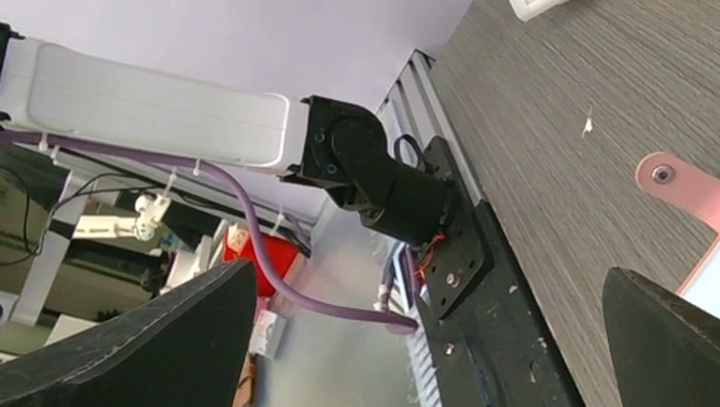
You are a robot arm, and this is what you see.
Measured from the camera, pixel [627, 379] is 12 centimeters away.
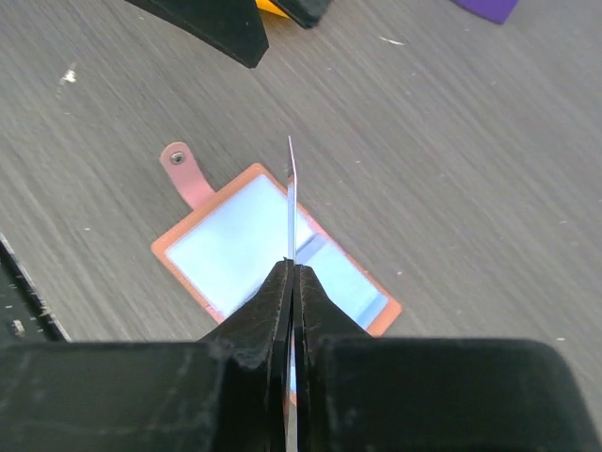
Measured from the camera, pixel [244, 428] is 5 centimeters away.
